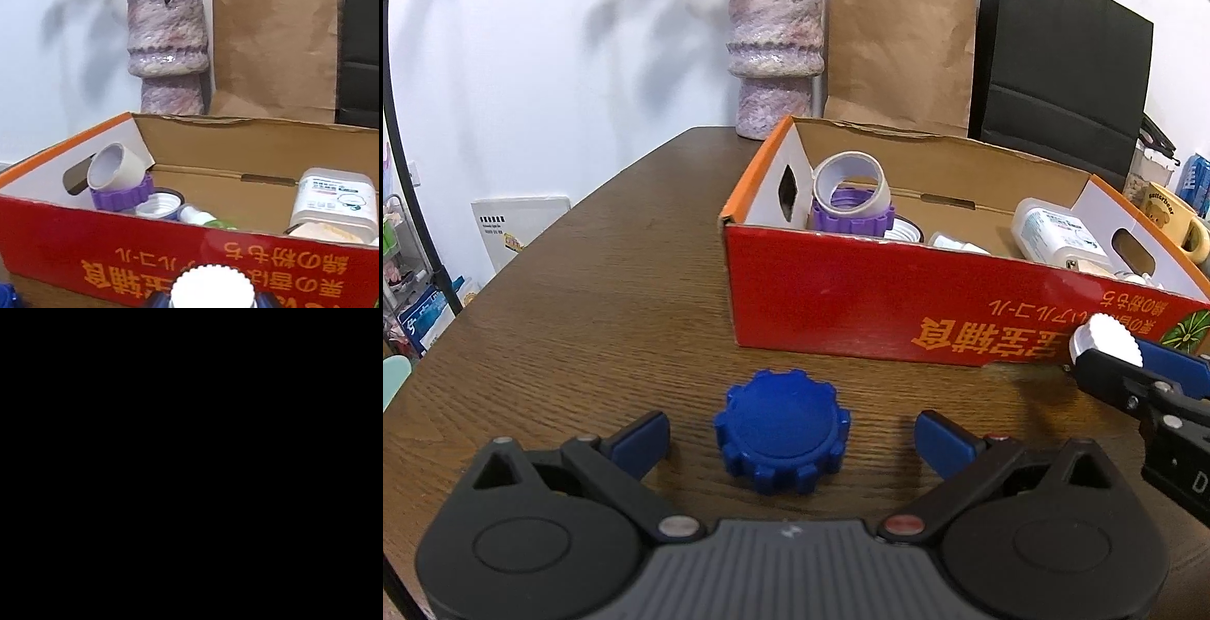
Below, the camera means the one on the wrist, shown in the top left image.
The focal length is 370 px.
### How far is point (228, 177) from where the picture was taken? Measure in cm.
Roughly 42.1 centimetres from the viewpoint.

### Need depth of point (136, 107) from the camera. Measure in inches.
Roughly 31.0 inches.

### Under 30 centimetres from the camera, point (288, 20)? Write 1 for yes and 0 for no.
0

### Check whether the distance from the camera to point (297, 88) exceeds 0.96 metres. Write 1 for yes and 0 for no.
0

